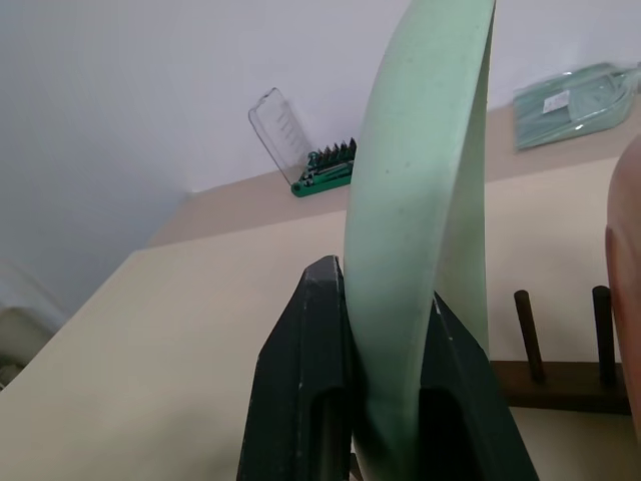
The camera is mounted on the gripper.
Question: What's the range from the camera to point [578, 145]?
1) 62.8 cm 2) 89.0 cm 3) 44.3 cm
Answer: 3

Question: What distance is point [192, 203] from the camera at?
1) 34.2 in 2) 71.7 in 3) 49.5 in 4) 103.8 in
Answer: 1

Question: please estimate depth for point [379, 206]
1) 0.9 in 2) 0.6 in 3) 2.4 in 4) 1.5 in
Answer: 3

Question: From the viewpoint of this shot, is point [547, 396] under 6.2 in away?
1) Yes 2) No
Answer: 2

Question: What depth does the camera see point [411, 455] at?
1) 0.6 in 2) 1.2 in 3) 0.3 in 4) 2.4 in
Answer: 4

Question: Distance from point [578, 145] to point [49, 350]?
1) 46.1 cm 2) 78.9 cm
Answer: 2

